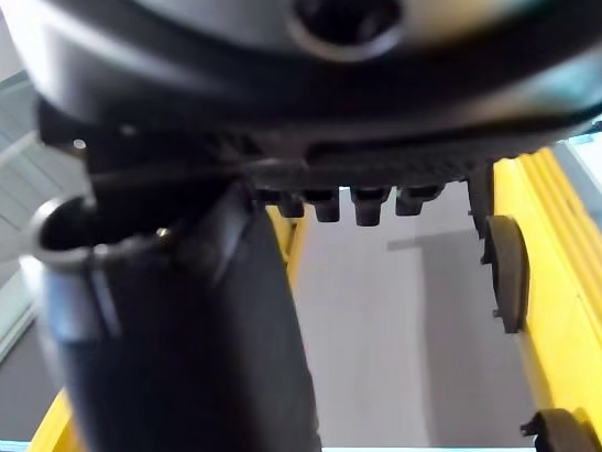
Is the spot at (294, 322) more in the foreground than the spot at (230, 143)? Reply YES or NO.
NO

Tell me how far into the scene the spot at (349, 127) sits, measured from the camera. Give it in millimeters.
53 mm

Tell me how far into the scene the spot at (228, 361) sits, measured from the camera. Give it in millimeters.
61 mm

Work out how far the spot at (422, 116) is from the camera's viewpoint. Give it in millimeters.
51 mm

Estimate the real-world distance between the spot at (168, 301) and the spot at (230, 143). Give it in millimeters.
28 mm

